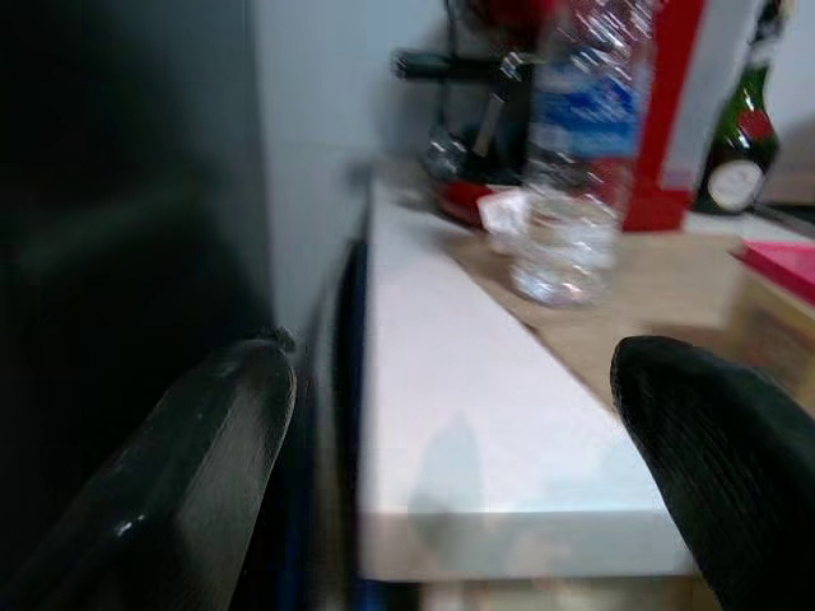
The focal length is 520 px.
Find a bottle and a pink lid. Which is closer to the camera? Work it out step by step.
Bottle: at (595, 70), depth ~ 27.6 cm
Pink lid: at (785, 264), depth ~ 22.9 cm
Compare the depths: 22.9 < 27.6
Closer: pink lid
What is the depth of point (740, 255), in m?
0.255
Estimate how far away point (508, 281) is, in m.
0.379
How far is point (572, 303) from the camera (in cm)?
33.8
